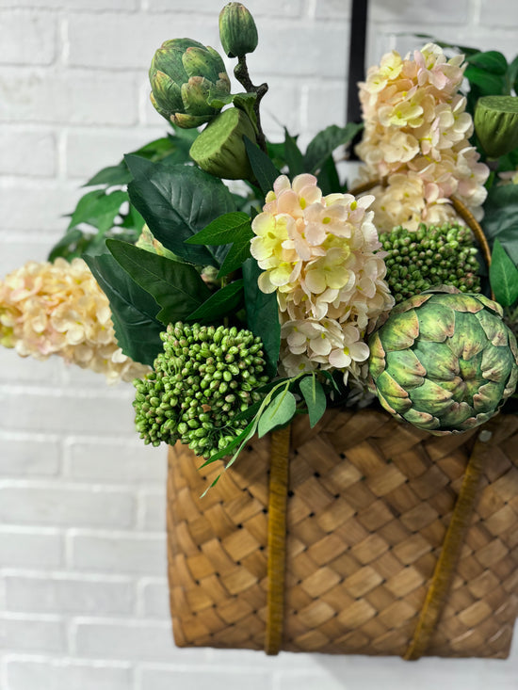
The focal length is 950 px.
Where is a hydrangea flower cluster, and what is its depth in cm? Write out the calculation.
Pixel: (320, 274)
Edges: (303, 174), (345, 379)
Span in the image = √((345 − 303)² + (379 − 174)²) = 209 px
Real span ≈ 13.9 cm
Depth = focal length × real span / span in the image = 950 × 13.9 / 209 = 63.2 cm
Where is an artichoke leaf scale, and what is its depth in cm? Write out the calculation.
Pixel: (437, 360)
Edges: (417, 342), (455, 377)
Span in the image = √((455 − 417)² + (377 − 342)²) = 52 px
Real span ≈ 3.4 cm
Depth = focal length × real span / span in the image = 950 × 3.4 / 52 = 62.1 cm
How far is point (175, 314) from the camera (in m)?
0.68
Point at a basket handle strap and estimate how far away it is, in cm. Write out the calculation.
Pixel: (276, 539)
Edges: (272, 654), (280, 430)
Span in the image = √((280 − 272)² + (654 − 430)²) = 224 px
Real span ≈ 17.2 cm
Depth = focal length × real span / span in the image = 950 × 17.2 / 224 = 72.9 cm
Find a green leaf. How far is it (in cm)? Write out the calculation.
Pixel: (262, 314)
Edges: (248, 259), (276, 372)
Span in the image = √((276 − 248)² + (372 − 259)²) = 116 px
Real span ≈ 8.0 cm
Depth = focal length × real span / span in the image = 950 × 8.0 / 116 = 65.5 cm
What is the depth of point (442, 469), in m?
0.71
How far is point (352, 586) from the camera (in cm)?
74.9
